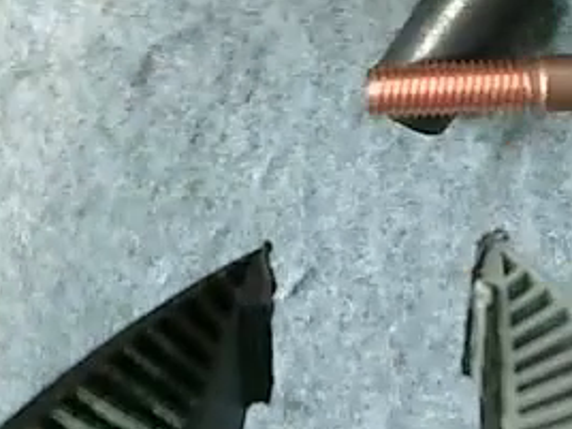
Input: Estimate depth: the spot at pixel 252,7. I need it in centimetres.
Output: 19.3 centimetres
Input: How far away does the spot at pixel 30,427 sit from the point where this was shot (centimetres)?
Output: 9.7 centimetres
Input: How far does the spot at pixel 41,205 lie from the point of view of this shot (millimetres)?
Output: 234 millimetres
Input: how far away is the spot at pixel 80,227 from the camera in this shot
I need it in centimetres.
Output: 23.2 centimetres
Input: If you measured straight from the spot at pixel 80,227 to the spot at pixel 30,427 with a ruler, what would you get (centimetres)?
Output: 13.8 centimetres
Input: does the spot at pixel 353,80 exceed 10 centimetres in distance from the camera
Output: yes
